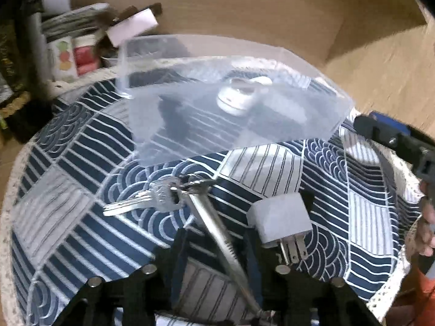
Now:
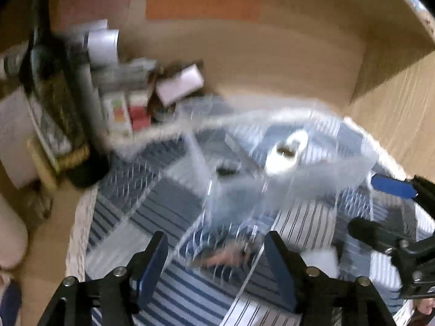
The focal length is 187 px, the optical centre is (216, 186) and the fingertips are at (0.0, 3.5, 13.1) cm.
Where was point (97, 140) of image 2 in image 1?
[41, 88]
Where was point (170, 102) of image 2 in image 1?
[120, 45]
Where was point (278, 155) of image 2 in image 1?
[231, 91]
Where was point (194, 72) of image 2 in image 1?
[147, 14]
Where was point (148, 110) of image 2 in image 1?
[96, 53]
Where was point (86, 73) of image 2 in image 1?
[35, 19]
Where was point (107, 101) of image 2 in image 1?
[53, 46]
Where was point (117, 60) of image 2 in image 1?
[69, 7]
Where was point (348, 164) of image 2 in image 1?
[318, 112]
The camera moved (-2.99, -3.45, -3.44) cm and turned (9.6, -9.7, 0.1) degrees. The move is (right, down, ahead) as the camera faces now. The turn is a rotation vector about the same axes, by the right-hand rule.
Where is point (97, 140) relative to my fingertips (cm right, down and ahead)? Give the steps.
Same point in image 1: (41, 88)
Lens distortion: too large to triangulate
Depth ≈ 22.4 cm
Right of the camera ≈ -17.1 cm
Down from the camera ≈ -6.7 cm
Offset = (right, down, depth) - fingertips = (-17.1, -6.7, 22.4) - (0.0, 3.5, 13.1) = (-17.1, -10.2, 9.3) cm
Would closing now pinch that exact spot? no
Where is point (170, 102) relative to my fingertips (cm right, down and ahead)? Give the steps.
Same point in image 1: (120, 45)
Lens distortion: too large to triangulate
Depth ≈ 26.9 cm
Right of the camera ≈ -7.3 cm
Down from the camera ≈ -13.3 cm
Offset = (right, down, depth) - fingertips = (-7.3, -13.3, 26.9) - (0.0, 3.5, 13.1) = (-7.3, -16.8, 13.8) cm
Would closing now pinch that exact spot? no
